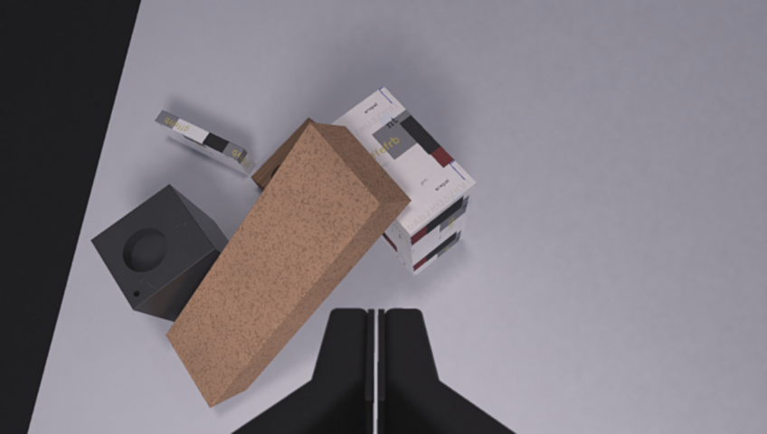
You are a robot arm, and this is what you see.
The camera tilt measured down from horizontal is 70°.
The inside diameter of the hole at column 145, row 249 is 3.1cm.
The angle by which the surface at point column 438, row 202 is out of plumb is 90°.
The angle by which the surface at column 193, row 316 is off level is 36°.
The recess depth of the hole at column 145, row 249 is 1.0cm.
